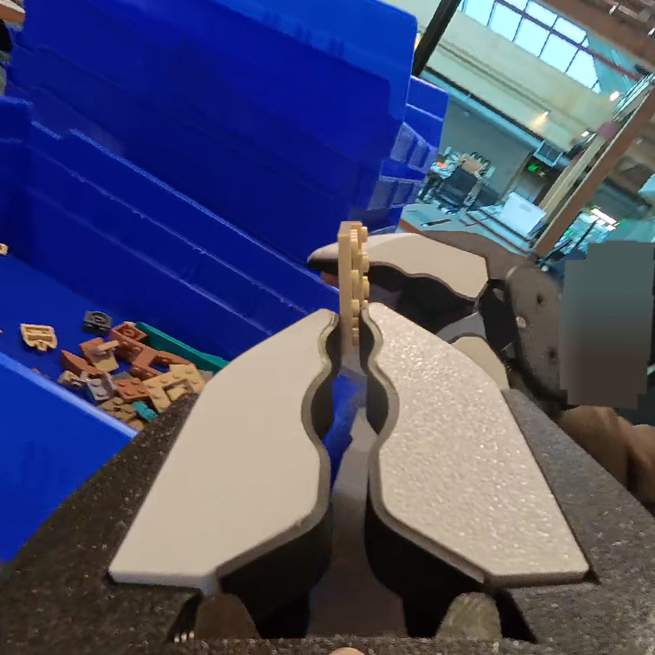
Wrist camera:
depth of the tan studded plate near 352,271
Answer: 0.127 m
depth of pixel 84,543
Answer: 0.068 m
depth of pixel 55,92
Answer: 0.380 m
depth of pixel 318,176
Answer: 0.329 m
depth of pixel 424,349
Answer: 0.106 m
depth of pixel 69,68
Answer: 0.371 m
